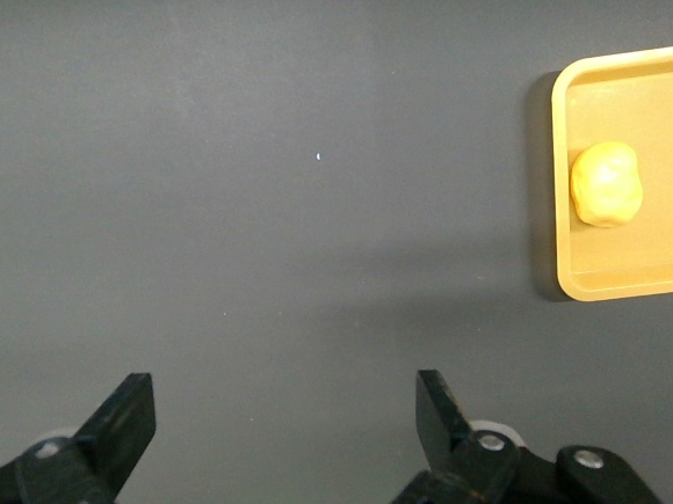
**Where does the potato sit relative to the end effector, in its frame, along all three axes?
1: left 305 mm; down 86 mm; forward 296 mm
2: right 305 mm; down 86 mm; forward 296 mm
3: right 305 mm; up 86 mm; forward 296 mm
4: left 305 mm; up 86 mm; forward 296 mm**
3

